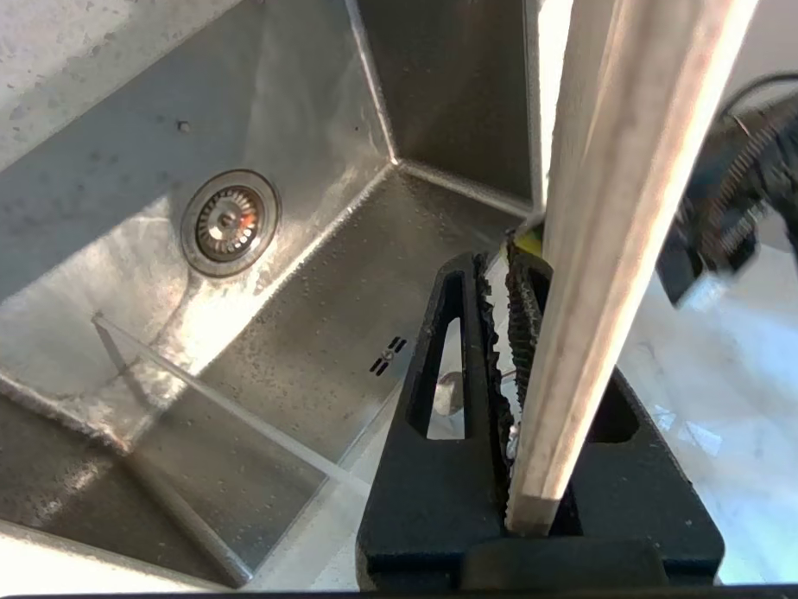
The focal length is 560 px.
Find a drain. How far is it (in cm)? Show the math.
Location: (231, 217)
Opposite edges: (194, 268), (264, 178)
Size in the image = √((264 − 194)² + (268 − 178)²) = 114 px
Physical size ≈ 11.6 cm
Depth = focal length × physical size ÷ size in the image = 560 × 11.6 ÷ 114 = 57.0 cm
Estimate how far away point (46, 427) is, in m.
0.458
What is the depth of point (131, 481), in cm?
52.0
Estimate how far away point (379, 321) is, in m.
0.620
